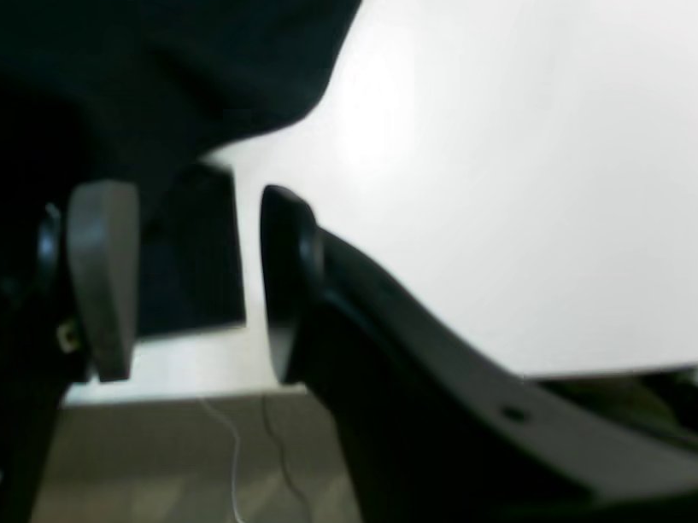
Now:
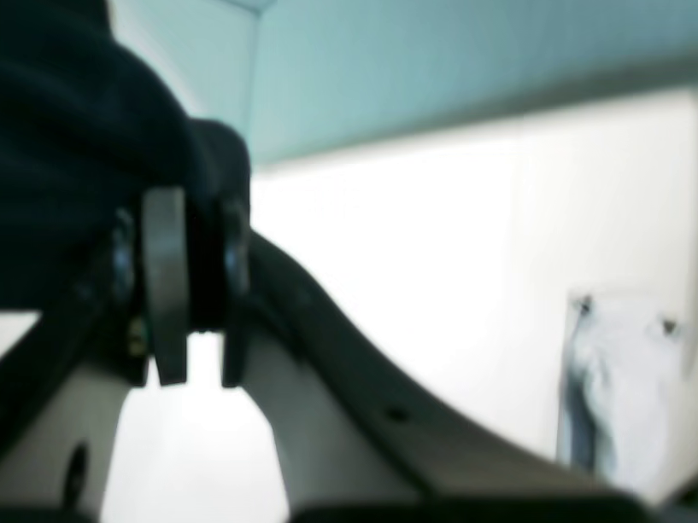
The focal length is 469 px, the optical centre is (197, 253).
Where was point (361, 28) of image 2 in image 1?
out of view
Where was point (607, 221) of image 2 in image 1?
out of view
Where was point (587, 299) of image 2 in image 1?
out of view
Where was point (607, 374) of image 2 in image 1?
out of view
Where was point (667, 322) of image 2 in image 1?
out of view
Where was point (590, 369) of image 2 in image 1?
out of view
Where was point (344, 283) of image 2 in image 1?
out of view
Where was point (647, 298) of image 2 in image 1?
out of view
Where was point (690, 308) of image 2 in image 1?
out of view
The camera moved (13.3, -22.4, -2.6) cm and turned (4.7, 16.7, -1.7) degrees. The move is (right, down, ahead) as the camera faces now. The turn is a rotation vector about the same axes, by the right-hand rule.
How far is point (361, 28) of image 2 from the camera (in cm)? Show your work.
Match in image 1: out of view, so can't triangulate
Depth ≈ 20.1 cm
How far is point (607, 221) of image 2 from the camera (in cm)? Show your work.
Match in image 1: out of view, so can't triangulate
Depth ≈ 54.2 cm
